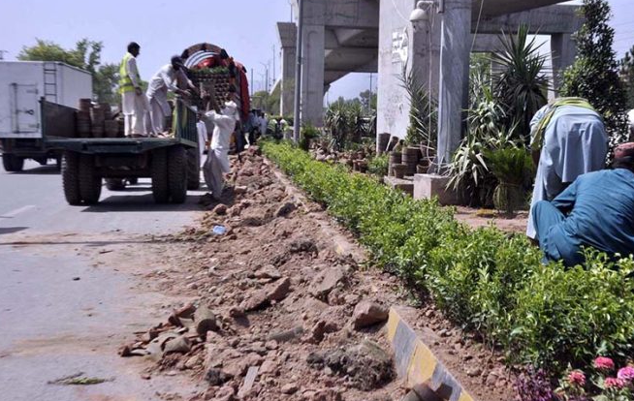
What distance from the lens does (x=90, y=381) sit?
4.79 meters

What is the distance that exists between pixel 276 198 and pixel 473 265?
8.74m

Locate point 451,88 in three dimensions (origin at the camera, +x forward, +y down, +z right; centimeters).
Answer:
(1122, -164, 197)

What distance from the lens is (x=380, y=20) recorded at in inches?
819

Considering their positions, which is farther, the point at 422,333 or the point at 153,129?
the point at 153,129

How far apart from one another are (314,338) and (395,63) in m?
15.0

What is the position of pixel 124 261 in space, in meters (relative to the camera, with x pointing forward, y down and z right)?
(8.77, 0.69, -2.20)

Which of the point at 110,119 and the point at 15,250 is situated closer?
the point at 15,250

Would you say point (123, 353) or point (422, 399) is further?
point (123, 353)

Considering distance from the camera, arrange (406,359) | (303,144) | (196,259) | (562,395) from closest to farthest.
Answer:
(562,395), (406,359), (196,259), (303,144)

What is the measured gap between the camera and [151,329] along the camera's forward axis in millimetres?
5677

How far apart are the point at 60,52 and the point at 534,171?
154ft

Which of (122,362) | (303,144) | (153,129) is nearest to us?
(122,362)

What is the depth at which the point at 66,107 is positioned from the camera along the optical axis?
13.9 metres

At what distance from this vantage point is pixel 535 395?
10.7 feet

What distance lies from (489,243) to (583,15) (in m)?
7.72

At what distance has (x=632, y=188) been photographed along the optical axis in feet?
15.7

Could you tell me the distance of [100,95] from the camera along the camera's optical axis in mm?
54489

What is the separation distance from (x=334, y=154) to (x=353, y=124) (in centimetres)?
374

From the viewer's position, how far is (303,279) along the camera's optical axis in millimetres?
6535

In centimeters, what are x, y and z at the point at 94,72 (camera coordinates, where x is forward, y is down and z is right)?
(5189, -870, -1508)

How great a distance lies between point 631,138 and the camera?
33.0 feet

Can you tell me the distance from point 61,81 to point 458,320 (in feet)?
67.5
